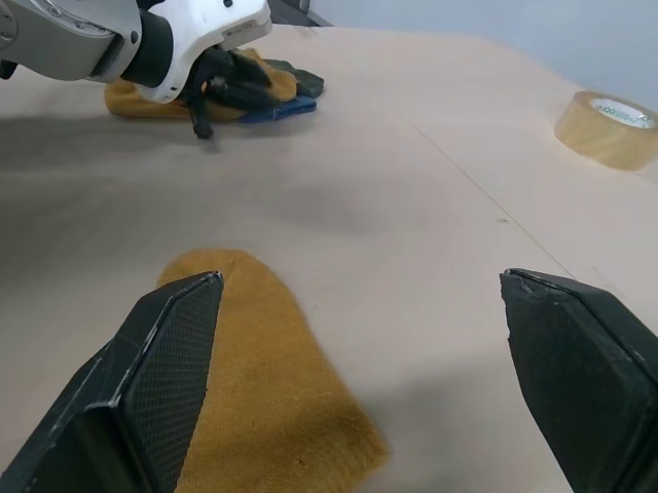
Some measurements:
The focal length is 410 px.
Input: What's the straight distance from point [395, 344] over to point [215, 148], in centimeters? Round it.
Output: Roughly 22 centimeters in a straight line.
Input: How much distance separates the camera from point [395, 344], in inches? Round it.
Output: Its depth is about 9 inches.
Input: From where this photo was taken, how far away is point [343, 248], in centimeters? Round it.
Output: Roughly 28 centimeters from the viewpoint.
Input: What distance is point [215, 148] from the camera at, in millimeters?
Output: Approximately 340 millimeters.
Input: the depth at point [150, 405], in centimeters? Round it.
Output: Approximately 6 centimeters.
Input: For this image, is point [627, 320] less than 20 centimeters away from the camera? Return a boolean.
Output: true
